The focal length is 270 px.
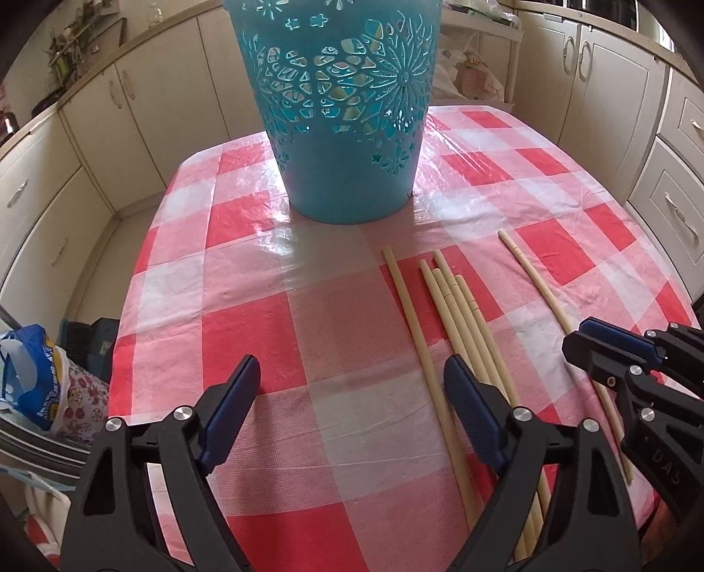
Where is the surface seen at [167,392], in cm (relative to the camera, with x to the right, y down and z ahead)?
(-10.0, 5.8, 11.6)

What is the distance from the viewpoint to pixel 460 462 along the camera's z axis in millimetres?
92

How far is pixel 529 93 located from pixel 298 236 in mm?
1070

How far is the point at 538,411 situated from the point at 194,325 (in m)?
0.194

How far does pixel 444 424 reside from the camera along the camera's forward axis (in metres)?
0.104

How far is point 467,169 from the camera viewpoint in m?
0.220

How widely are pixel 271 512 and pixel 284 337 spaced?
8.9cm

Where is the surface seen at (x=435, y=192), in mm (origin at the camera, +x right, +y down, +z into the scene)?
(68, -75, 200)

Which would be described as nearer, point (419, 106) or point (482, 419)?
point (482, 419)

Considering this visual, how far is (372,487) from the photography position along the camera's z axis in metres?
0.090

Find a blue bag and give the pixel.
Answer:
(34,379)

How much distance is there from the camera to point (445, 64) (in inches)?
21.17

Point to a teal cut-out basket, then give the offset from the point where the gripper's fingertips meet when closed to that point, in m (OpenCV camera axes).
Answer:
(343, 114), offset (-0.003, -0.119, -0.017)

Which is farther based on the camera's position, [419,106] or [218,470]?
[419,106]

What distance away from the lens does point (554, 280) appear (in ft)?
0.470

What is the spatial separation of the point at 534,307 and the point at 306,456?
0.146 m

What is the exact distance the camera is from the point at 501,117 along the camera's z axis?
0.998 feet

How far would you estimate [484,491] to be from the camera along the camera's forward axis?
8.2 centimetres

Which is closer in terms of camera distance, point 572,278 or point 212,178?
point 572,278
